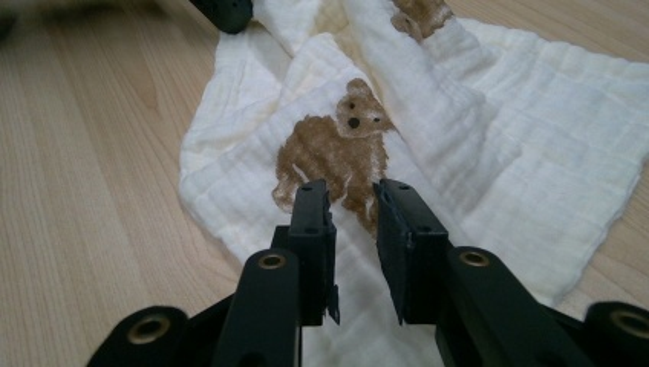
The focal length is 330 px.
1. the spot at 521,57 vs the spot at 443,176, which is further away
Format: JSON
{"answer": "spot at 521,57"}
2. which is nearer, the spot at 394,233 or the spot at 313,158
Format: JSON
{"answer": "spot at 394,233"}
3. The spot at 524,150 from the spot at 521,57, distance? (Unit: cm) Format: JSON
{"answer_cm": 6.5}
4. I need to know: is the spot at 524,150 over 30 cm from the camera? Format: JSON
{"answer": false}
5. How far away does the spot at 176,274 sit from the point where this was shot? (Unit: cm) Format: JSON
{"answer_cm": 14.1}
